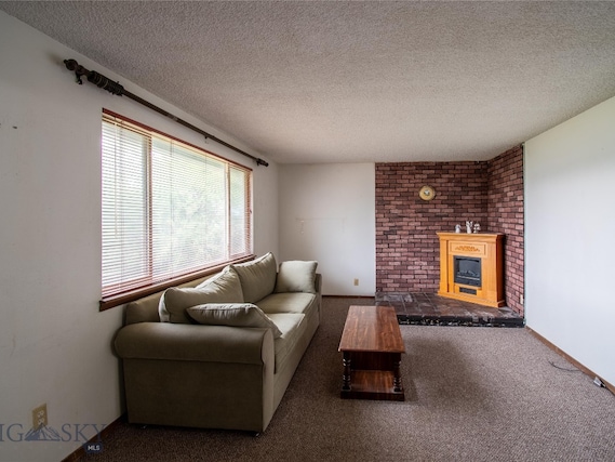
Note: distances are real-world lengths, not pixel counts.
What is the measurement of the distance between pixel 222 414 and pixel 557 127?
395 cm

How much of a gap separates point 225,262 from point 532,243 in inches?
143

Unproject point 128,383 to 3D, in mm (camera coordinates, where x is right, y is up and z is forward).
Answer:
(-1129, -963, 2098)

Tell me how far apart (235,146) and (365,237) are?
2.64 m

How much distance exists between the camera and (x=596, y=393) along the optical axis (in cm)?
239

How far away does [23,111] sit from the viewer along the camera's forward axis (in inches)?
63.4

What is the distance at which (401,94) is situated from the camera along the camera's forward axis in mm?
2448

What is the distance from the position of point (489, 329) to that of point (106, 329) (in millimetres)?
3951

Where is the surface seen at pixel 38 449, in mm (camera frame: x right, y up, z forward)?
(-1323, -1077, 1657)

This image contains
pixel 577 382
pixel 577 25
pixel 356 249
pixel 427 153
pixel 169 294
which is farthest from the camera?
pixel 356 249

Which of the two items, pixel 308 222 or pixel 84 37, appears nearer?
pixel 84 37

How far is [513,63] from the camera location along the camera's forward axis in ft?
6.34

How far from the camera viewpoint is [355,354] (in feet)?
8.81

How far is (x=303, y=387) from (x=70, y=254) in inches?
72.7

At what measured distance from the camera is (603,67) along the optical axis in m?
1.96

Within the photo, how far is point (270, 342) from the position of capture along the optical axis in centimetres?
204

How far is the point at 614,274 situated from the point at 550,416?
1208 millimetres

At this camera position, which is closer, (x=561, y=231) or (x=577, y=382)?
(x=577, y=382)

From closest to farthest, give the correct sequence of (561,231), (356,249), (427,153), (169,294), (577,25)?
(577,25), (169,294), (561,231), (427,153), (356,249)

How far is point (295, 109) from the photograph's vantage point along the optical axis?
2.84m

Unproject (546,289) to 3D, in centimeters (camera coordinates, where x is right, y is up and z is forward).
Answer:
(262, -64, 344)

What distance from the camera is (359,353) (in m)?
2.61

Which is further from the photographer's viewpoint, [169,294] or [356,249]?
[356,249]
